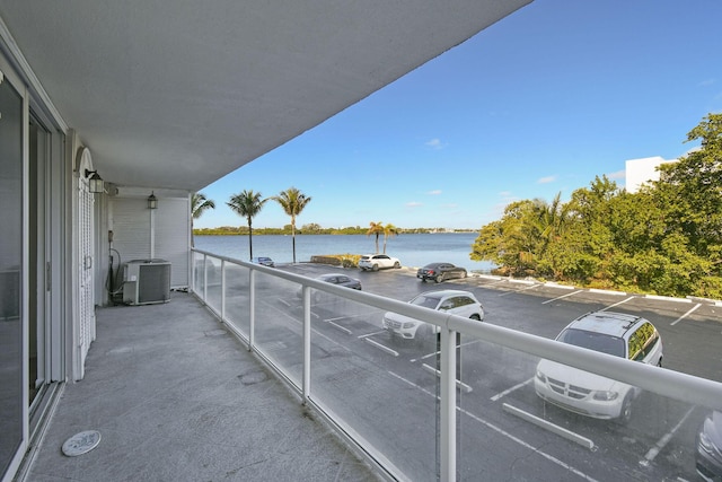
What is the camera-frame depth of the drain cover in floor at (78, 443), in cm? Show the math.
Edge pixels: (61, 452), (101, 435)
Physical size across the line of sight: about 25.2 cm
Size in pixels = sqrt((101 - 61)^2 + (452 - 435)^2) = 43 px
Focal length: about 330 px
Distance = focal length * physical size / size in pixels = 330 * 25.2 / 43 = 193.4 cm
